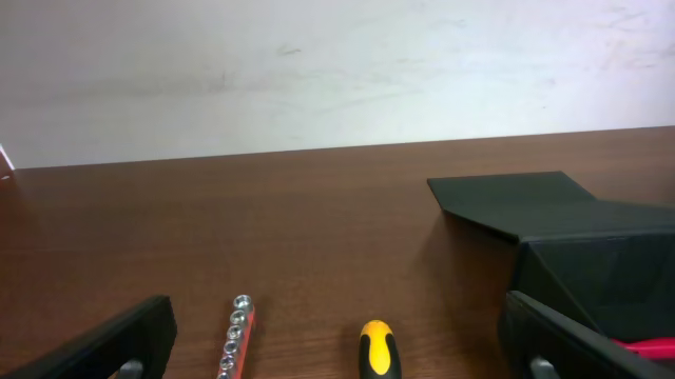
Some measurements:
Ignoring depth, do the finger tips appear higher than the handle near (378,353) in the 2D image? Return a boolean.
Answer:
true
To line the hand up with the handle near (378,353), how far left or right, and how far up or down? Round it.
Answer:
right: 1 in / down: 5 in
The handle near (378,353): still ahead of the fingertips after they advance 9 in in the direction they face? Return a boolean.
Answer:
false
